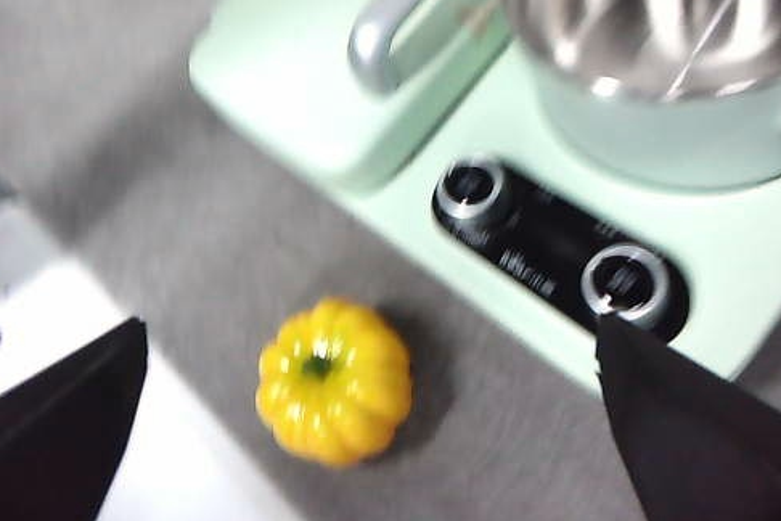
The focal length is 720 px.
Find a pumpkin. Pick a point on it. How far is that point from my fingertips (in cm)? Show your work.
Where the fingertips would meet: pixel (376, 339), depth ≈ 12.3 cm
Pumpkin: pixel (331, 380), depth ≈ 35.9 cm
Ahead = object depth - fingertip depth = 35.9 - 12.3 = 23.6 cm
Right of the fingertips ≈ -2.0 cm
Down from the fingertips ≈ 7.7 cm
Straight-line distance = sqrt(ahead^2 + right^2 + down^2) = sqrt(23.6^2 + (-2.0)^2 + 7.7^2) = 24.9 cm
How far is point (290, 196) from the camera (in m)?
0.484
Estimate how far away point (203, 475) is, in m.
0.417
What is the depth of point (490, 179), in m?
0.349
